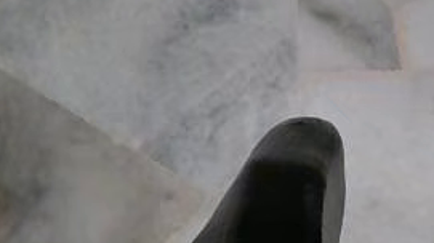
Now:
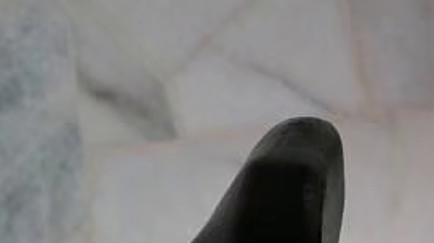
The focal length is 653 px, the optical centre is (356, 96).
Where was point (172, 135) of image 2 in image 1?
[395, 65]
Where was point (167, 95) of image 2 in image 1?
[395, 23]
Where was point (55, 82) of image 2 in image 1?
out of view
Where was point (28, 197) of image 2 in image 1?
[234, 112]
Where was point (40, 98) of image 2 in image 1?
[257, 13]
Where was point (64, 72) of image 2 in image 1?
out of view
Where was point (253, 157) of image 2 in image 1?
on the gripper
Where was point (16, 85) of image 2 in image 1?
out of view
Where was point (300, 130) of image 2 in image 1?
on the gripper
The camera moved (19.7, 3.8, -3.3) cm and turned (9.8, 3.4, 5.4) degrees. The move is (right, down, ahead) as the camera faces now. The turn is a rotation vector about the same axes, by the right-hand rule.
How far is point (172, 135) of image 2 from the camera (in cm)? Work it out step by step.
Same point in image 1: (395, 65)
Lens distortion: small
Corrected for the turn = (395, 65) rotated by (-9.8, -3.4, -5.4) degrees = (358, 175)
Disparity in x = 358 - 172 = 186 px
Pixels from centre = 358 - 356 = 2 px
Depth = (focal length * move right - pixels from centre * move ahead) / disparity = (653 * 19.7 - 2 * (-3.3)) / 186 = (12864.1 - (-6.6)) / 186 = 12870.7 / 186 = 69.2 cm
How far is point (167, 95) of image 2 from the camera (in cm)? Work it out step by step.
Same point in image 1: (395, 23)
Lens distortion: small
Corrected for the turn = (395, 23) rotated by (-9.8, -3.4, -5.4) degrees = (354, 133)
Disparity in x = 354 - 167 = 187 px
Pixels from centre = 354 - 356 = -2 px
Depth = (focal length * move right - pixels from centre * move ahead) / disparity = (653 * 19.7 - (-2) * (-3.3)) / 187 = (12864.1 - 6.6) / 187 = 12857.5 / 187 = 68.8 cm
